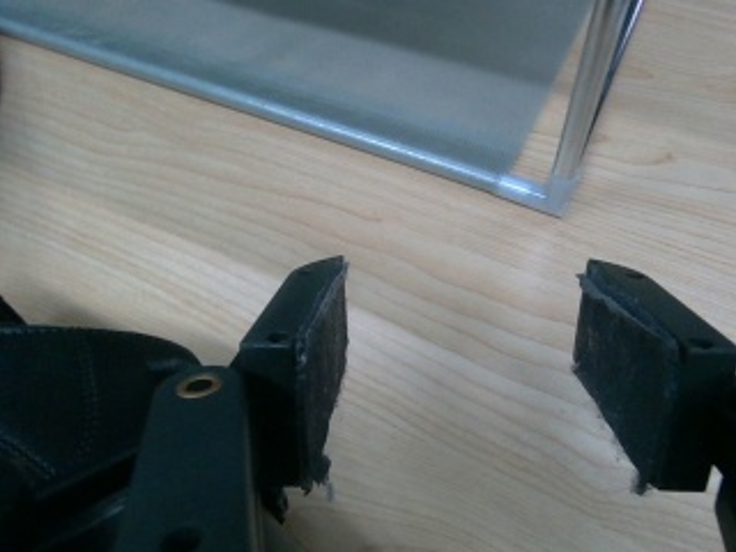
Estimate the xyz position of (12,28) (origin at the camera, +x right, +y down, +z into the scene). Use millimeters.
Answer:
(-229, -161, 344)

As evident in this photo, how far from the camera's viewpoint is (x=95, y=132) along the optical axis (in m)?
0.294

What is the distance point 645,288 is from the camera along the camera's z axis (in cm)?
8.7

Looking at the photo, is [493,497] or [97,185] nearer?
[493,497]

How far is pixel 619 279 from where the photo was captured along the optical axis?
0.299ft

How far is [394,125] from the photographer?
10.54 inches

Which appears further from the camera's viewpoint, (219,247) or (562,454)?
(219,247)

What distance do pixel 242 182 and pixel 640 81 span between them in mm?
226

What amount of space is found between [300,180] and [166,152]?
7.9 centimetres

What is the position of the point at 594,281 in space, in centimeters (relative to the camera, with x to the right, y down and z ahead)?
(4.5, 0.1, 9.5)

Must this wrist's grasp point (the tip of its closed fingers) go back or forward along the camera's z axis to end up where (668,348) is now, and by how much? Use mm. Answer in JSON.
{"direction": "back", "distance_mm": 41}

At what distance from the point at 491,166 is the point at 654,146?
87 mm

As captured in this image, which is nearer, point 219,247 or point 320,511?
point 320,511

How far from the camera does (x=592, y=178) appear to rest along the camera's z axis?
0.239m

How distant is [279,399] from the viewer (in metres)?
0.075

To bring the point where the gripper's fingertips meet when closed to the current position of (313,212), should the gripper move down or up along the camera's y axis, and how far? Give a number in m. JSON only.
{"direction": "up", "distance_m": 0.039}

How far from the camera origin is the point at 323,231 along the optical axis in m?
0.242

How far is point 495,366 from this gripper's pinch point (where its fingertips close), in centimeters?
9.8

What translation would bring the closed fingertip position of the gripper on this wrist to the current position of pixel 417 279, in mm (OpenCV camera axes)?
(3, -7, 111)

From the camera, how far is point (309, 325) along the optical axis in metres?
0.080

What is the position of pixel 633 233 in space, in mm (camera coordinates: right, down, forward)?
(123, -20, 221)

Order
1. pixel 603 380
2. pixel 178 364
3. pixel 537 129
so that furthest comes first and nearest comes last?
1. pixel 537 129
2. pixel 178 364
3. pixel 603 380

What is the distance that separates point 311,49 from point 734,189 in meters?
0.246

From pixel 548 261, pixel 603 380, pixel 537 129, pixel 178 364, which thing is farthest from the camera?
pixel 537 129

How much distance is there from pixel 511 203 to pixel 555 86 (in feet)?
0.279

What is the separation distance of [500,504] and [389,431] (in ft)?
0.157

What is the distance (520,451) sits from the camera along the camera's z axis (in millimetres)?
182
